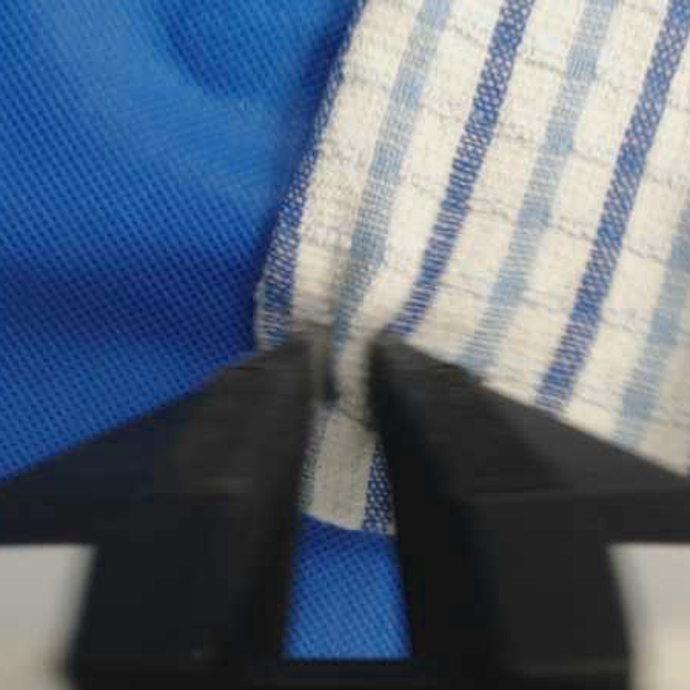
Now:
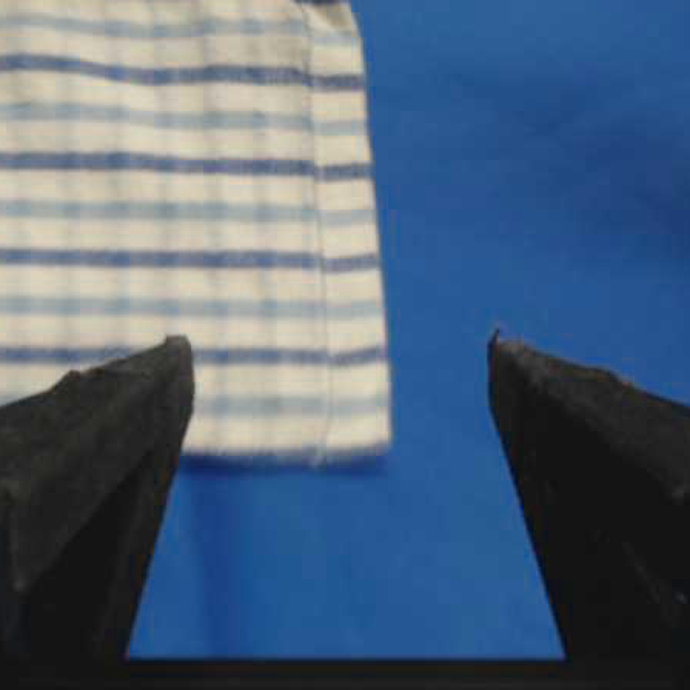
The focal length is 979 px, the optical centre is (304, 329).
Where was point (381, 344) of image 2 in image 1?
out of view
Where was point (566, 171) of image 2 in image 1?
out of view
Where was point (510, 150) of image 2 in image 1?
out of view
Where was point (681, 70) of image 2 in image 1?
out of view
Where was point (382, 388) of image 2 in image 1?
out of view
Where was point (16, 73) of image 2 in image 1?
out of view
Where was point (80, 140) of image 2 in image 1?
out of view
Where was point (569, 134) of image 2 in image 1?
out of view
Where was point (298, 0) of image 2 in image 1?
out of view
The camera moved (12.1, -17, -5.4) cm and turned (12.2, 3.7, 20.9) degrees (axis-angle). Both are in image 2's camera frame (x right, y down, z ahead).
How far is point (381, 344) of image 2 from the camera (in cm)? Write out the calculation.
Same point in image 1: out of view, so can't triangulate
Depth by eye ≈ 27.1 cm
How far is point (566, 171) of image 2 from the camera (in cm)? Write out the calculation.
Same point in image 1: out of view, so can't triangulate
Depth by eye ≈ 29.4 cm
